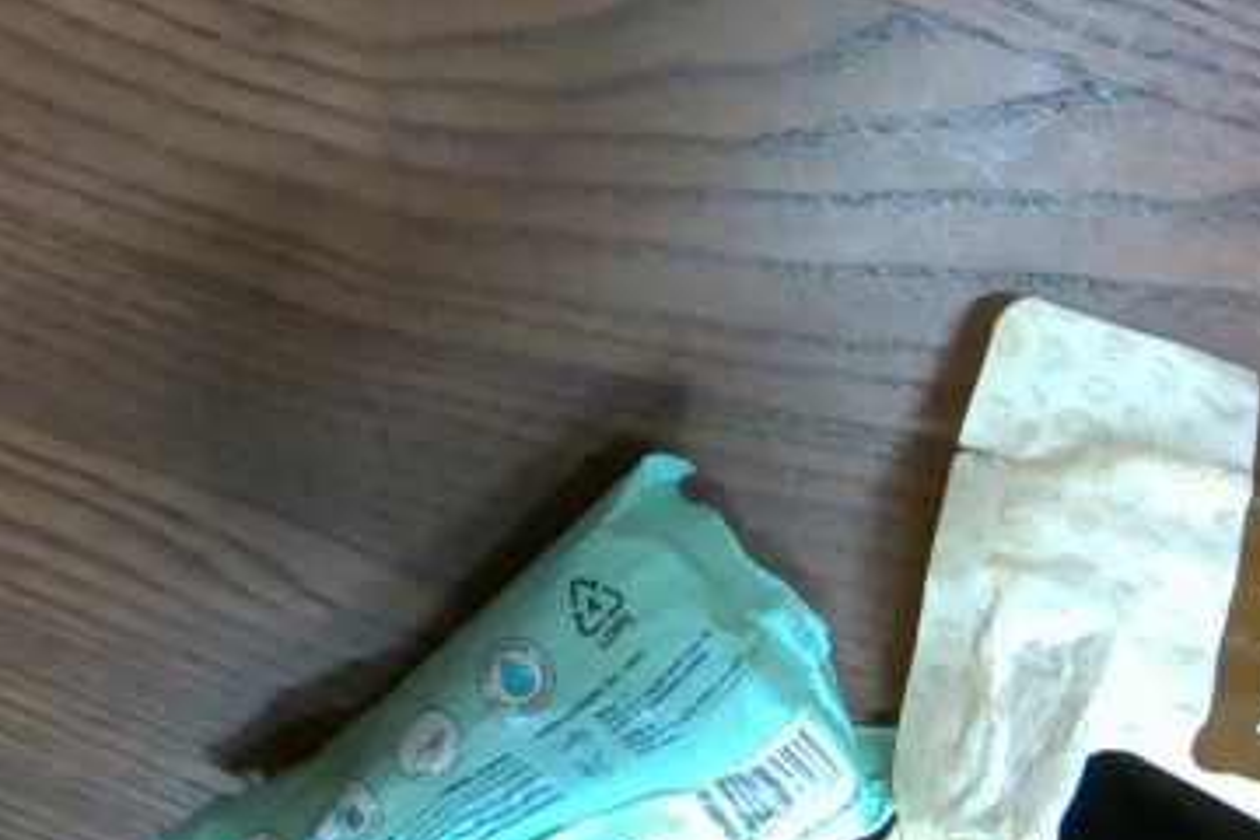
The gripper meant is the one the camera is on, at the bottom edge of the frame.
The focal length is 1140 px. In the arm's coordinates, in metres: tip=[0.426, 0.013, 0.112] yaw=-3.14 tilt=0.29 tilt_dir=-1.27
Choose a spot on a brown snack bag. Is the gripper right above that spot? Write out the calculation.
Brown snack bag: pixel (1258, 596)
Where the gripper would land: (556, 470)
Offset right in the picture ~ 0.109 m
Offset up in the picture ~ -0.008 m
Picture right, in the arm's axes = (cos(yaw), sin(yaw)) = (cos(-3.14), sin(-3.14)) = (-1.000, -0.002)
Picture up, in the arm's axes = (-sin(yaw), cos(yaw)) = (0.002, -1.000)
Move = offset right * picture right + offset up * picture up = 0.109 * (-1.000, -0.002) + (-0.008) * (0.002, -1.000) = (-0.109, 0.008) m
Target = tip + move = (0.426, 0.013) + (-0.109, 0.008) = (0.317, 0.021) m
Length of the move = sqrt((-0.109)**2 + 0.008**2) = 0.109 m
Lined up (within 0.02 m)? 0.109 >= 0.02, so no
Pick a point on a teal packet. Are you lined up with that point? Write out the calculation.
Teal packet: pixel (614, 764)
Where the gripper would land: (556, 470)
Offset right in the picture ~ 0.012 m
Offset up in the picture ~ -0.045 m
Picture right, in the arm's axes = (cos(yaw), sin(yaw)) = (cos(-3.14), sin(-3.14)) = (-1.000, -0.002)
Picture up, in the arm's axes = (-sin(yaw), cos(yaw)) = (0.002, -1.000)
Move = offset right * picture right + offset up * picture up = 0.012 * (-1.000, -0.002) + (-0.045) * (0.002, -1.000) = (-0.012, 0.045) m
Target = tip + move = (0.426, 0.013) + (-0.012, 0.045) = (0.414, 0.058) m
Length of the move = sqrt((-0.012)**2 + 0.045**2) = 0.047 m
Lined up (within 0.02 m)? 0.047 >= 0.02, so no
